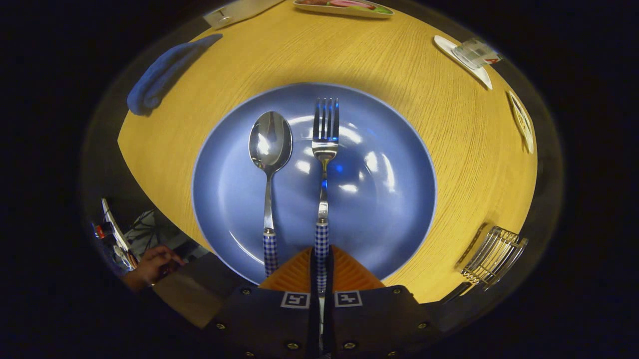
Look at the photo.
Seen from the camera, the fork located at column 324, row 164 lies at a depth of 13 centimeters.
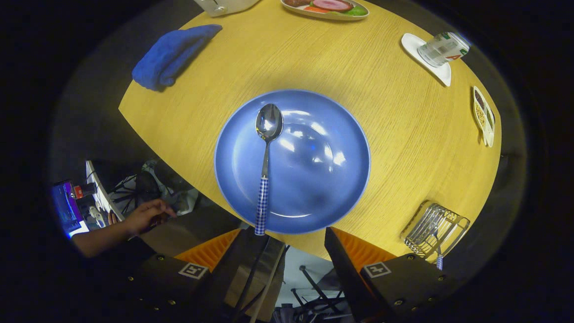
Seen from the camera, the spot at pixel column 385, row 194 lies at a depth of 23 centimeters.
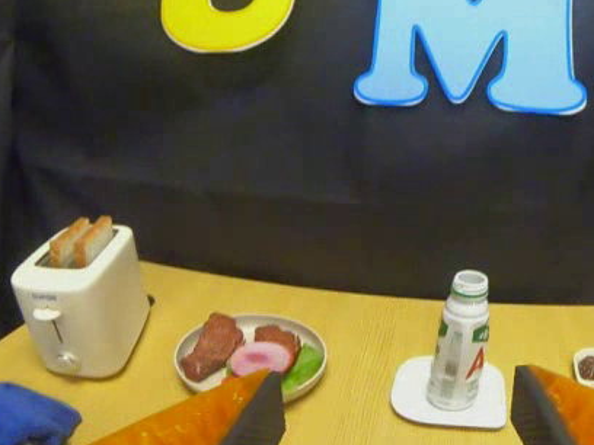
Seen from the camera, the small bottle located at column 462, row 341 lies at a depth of 44 centimeters.
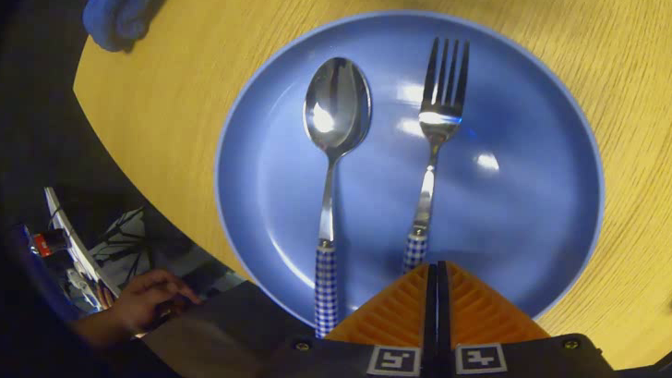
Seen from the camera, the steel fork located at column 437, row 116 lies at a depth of 14 centimeters.
